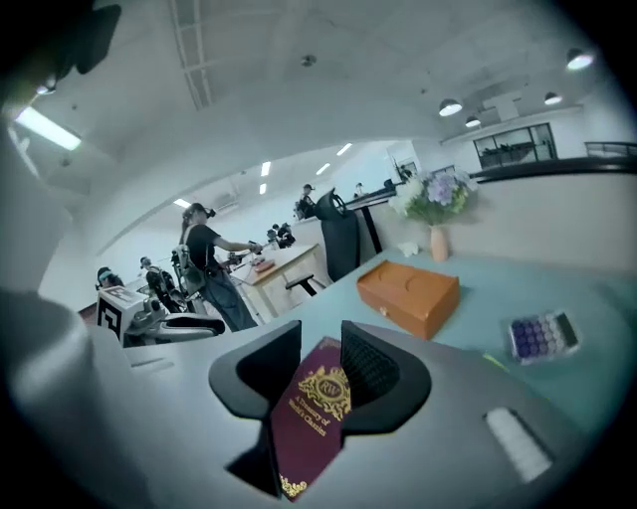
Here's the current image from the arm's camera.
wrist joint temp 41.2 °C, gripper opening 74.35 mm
Where along the depth axis is the point at (409, 292), counting from the camera?
12.3 inches
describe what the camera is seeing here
A black two-jaw gripper is at a maroon booklet with gold lettering, with a table holding an orange-brown box and a vase of flowers beyond it, and people working in a bright, white-walled room behind.
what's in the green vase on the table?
The vase is actually pinkish-orange, and it holds white and purple flowers.
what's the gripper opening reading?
The gripper opening reads 74.35 mm.
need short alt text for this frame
Fisheye view of a black gripper at a maroon and gold booklet in a busy workspace.
